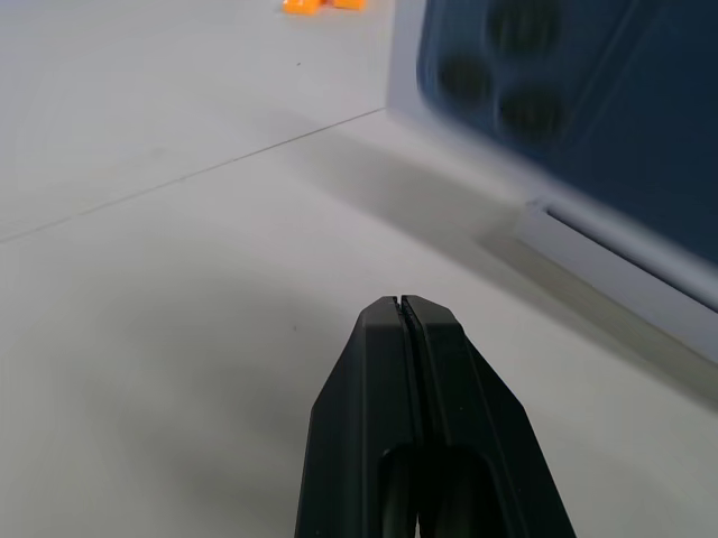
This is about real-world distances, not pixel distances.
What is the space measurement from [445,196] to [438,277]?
5.4cm

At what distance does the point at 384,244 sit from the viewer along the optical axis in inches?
7.78

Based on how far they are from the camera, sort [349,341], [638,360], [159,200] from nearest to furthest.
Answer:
[349,341], [638,360], [159,200]

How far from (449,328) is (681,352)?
142 mm

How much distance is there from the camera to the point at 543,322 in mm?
173

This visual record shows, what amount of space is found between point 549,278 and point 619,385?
0.051 m

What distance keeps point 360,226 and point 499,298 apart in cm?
7.0

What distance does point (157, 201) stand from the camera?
0.711 feet

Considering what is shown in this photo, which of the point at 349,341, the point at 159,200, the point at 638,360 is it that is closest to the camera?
the point at 349,341

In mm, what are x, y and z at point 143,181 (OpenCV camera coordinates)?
(-113, -48, 228)

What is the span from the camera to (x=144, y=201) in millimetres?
217

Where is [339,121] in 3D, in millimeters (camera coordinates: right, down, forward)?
(-13, -93, 269)

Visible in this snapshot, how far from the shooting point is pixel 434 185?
0.227 meters

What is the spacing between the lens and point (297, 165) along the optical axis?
0.781 ft

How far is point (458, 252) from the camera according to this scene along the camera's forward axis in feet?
0.642

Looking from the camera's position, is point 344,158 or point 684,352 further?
point 344,158

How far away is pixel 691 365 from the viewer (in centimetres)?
16.2

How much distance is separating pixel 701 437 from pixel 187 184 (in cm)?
24.0

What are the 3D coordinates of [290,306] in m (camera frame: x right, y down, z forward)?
(-0.027, 0.013, 0.172)

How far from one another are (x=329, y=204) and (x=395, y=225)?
35mm

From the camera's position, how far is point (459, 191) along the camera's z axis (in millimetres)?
225

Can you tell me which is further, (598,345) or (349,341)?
(598,345)

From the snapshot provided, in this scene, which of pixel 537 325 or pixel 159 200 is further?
pixel 159 200
